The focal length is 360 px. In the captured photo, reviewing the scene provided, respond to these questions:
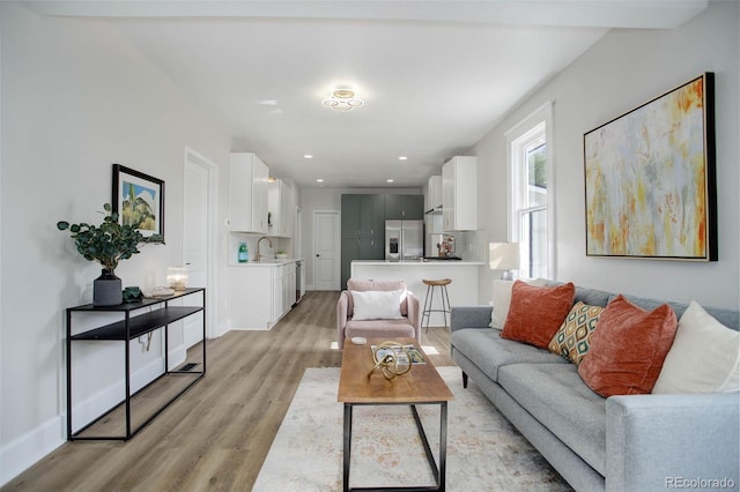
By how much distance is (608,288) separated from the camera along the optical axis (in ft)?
8.45

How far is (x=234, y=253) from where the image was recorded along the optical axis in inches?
199

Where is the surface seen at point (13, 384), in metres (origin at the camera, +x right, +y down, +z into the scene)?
(-1.78, 0.69, 1.81)

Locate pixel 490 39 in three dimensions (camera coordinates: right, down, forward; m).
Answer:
(0.86, -1.47, 2.60)

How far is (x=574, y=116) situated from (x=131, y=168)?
351cm

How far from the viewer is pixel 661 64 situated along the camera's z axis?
2.13 meters

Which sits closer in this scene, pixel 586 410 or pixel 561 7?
pixel 586 410

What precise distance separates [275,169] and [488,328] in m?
5.26

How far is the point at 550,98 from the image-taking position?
3266 mm

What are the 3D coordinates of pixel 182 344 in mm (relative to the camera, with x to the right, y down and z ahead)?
(-1848, 972, 3572)

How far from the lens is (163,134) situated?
10.5 feet

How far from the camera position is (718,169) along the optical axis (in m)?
1.77

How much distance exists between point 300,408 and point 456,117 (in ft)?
11.2

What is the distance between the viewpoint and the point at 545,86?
11.0 ft

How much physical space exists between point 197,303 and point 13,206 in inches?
93.2

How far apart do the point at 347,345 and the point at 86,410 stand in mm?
1676

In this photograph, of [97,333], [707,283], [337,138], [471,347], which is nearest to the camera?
[707,283]

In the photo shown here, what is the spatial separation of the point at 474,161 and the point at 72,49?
14.8ft

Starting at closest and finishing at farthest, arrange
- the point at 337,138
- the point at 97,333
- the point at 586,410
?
the point at 586,410 < the point at 97,333 < the point at 337,138

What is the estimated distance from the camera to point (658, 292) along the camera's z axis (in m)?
2.15

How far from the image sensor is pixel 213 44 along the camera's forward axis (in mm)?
2646

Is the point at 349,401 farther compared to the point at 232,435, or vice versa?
the point at 232,435
